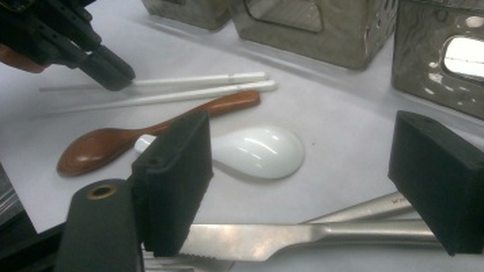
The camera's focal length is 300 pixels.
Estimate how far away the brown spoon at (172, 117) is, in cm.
24.8
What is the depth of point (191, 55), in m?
0.325
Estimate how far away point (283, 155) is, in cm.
20.9
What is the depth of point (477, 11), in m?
0.148
